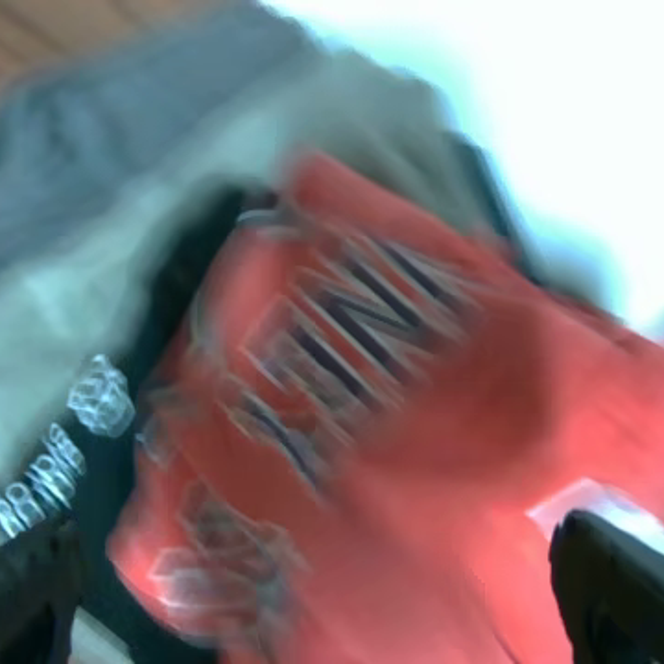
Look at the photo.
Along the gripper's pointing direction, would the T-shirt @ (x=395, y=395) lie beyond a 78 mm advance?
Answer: yes
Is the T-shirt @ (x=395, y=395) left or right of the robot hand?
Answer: right
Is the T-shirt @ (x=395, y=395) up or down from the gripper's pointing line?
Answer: down
